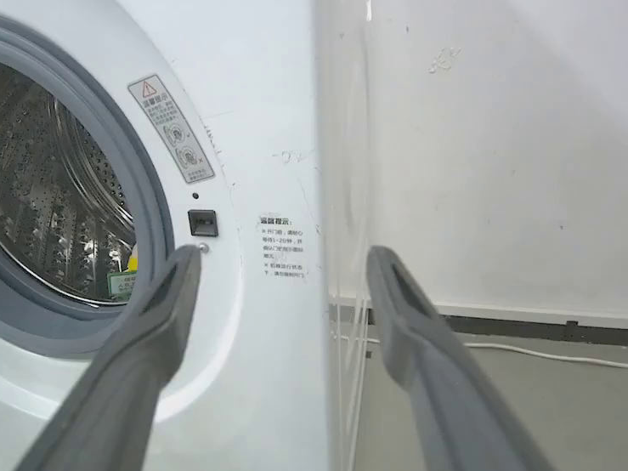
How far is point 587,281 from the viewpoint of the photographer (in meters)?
0.784

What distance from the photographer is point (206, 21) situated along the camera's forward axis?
0.863 ft

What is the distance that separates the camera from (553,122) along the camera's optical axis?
70.4 centimetres

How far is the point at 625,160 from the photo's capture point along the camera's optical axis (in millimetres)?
707

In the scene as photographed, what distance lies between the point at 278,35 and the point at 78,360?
1.236 ft

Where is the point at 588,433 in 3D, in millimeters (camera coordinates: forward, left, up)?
(668, -436, -314)

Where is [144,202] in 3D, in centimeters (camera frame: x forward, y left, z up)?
(33.8, 14.0, 2.8)

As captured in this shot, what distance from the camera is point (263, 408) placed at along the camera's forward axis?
14.46 inches

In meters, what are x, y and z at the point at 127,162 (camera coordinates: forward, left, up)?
(0.327, 0.150, 0.059)

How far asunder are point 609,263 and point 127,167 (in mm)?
806

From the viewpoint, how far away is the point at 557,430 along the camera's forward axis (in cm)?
67.6

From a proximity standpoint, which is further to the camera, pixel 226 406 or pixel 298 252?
pixel 226 406

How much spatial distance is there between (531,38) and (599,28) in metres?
0.089

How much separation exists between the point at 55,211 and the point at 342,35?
39.0 cm

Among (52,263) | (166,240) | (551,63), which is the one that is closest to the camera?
(166,240)

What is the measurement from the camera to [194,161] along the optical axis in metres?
0.317

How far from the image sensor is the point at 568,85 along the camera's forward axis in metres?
0.681

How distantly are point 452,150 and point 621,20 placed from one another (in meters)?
0.277

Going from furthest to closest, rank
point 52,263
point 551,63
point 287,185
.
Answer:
point 551,63, point 52,263, point 287,185

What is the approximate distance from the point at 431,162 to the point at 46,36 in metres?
0.604

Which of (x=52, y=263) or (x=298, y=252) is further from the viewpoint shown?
(x=52, y=263)

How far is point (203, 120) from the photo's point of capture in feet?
0.932

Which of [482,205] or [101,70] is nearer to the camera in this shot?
[101,70]
